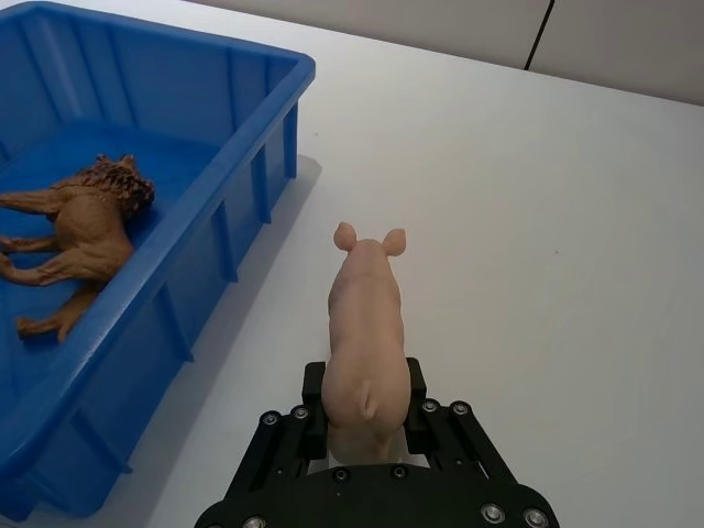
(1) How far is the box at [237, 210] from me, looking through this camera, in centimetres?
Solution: Maybe 20.2cm.
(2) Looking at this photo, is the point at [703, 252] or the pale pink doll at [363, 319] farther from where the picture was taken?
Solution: The point at [703, 252] lies farther out.
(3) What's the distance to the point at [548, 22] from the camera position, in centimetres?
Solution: The camera is 43.4cm from the point at [548, 22].
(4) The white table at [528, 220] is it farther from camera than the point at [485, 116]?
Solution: no
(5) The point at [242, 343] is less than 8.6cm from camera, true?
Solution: no
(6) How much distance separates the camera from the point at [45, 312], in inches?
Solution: About 7.6in from the camera.
